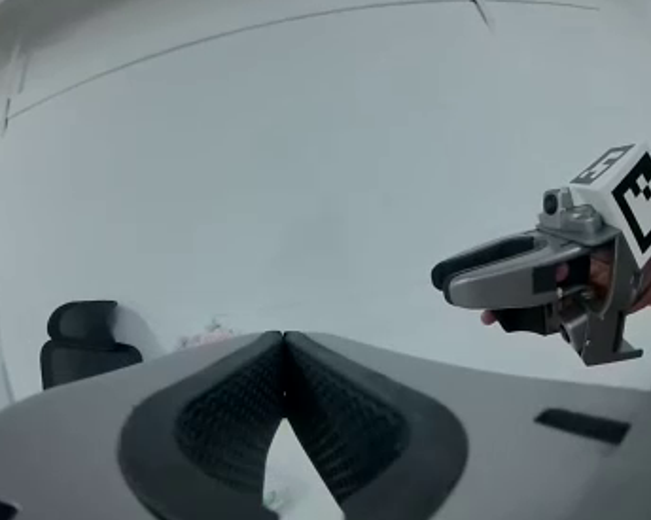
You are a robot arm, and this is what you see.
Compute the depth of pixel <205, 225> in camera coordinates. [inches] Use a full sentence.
The picture puts pixel <205, 225> at a depth of 35.8 inches.
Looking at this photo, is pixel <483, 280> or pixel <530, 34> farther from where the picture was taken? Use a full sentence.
Between pixel <483, 280> and pixel <530, 34>, the greater distance from the camera belongs to pixel <530, 34>.
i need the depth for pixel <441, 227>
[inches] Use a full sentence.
The z-distance from the camera to pixel <441, 227> is 35.8 inches.
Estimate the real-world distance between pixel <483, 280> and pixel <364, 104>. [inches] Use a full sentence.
Pixel <483, 280> and pixel <364, 104> sit about 34.4 inches from each other.
